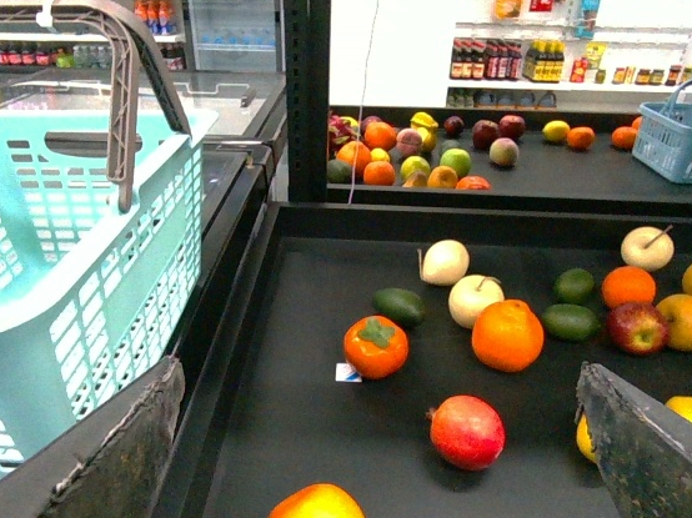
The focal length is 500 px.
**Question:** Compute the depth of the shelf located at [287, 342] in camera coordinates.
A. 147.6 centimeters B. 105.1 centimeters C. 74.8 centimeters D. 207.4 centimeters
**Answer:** C

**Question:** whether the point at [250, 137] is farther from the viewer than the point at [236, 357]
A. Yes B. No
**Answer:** A

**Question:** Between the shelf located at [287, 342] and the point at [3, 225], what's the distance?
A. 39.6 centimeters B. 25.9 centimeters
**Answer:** A

